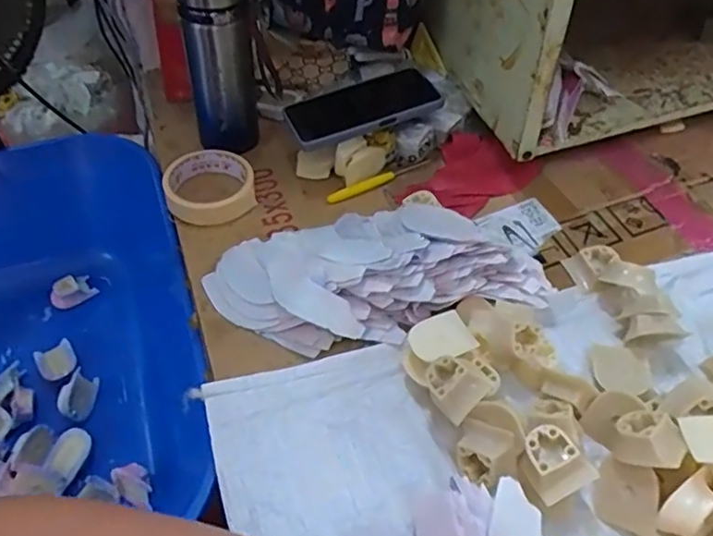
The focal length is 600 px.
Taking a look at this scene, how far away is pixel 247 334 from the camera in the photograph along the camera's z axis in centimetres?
52.2

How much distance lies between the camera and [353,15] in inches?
24.31

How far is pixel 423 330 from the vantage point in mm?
487

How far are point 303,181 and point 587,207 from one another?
298mm

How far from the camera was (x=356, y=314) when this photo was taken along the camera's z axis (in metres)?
0.51

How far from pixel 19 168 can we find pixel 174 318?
1.025 ft

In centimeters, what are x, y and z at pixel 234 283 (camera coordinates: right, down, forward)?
(-11.3, 1.4, 55.0)

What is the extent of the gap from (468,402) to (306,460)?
5.09 inches

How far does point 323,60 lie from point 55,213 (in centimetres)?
45.2

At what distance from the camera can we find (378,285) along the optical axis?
50.8 cm

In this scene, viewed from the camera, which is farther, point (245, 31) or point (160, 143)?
point (160, 143)

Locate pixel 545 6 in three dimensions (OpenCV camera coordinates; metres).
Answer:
(0.156, -0.216, 0.490)

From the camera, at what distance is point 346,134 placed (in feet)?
1.99

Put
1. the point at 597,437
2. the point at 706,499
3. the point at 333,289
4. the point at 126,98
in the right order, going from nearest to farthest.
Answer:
the point at 706,499
the point at 597,437
the point at 333,289
the point at 126,98

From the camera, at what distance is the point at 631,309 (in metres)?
0.51

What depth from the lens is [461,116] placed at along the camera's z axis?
0.67m

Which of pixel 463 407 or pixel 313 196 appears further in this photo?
pixel 313 196

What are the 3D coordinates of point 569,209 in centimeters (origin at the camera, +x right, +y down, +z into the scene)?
(21.7, -6.0, 61.3)

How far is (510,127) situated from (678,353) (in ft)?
0.85

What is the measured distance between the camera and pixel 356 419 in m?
0.48

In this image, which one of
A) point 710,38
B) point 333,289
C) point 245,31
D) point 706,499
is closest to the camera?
point 706,499

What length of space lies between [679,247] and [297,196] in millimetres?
381
